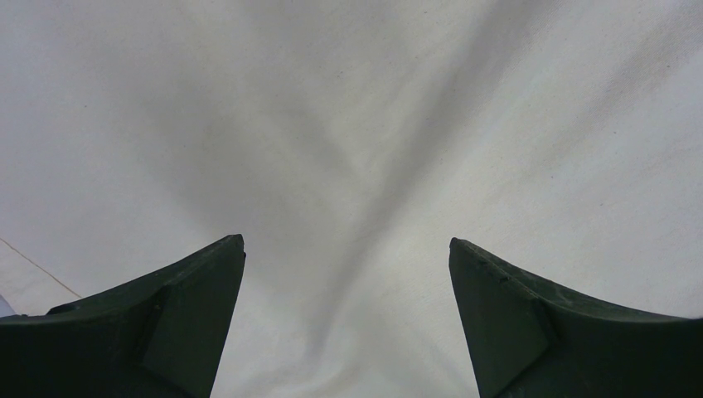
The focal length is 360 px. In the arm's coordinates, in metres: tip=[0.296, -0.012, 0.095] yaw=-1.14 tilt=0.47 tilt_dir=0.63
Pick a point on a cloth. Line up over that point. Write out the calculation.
Cloth: at (347, 130)
Where the gripper would land: (360, 178)
Offset right in the image ≈ -0.007 m
Offset up in the image ≈ 0.030 m
Image right, in the arm's axes = (cos(yaw), sin(yaw)) = (cos(-1.14), sin(-1.14)) = (0.418, -0.909)
Image up, in the arm's axes = (-sin(yaw), cos(yaw)) = (0.909, 0.418)
Move = offset right × image right + offset up × image up = -0.007 × (0.418, -0.909) + 0.030 × (0.909, 0.418) = (0.024, 0.019) m
New position = tip + move = (0.296, -0.012) + (0.024, 0.019) = (0.320, 0.007) m
Distance to move = √(0.024² + 0.019²) = 0.031 m
Lined up before the move (within 0.02 m)? 0.031 ≥ 0.02, so no
